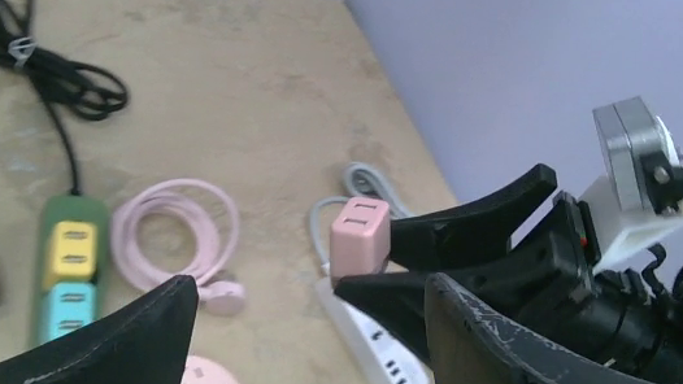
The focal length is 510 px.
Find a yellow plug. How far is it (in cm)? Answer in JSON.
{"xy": [73, 241], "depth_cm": 34.5}
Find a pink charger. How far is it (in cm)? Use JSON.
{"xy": [361, 228], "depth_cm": 27.4}
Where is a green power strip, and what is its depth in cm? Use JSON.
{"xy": [66, 208], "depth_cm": 40.0}
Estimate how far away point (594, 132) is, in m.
0.682
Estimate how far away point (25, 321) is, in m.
0.373
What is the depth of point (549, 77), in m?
0.709
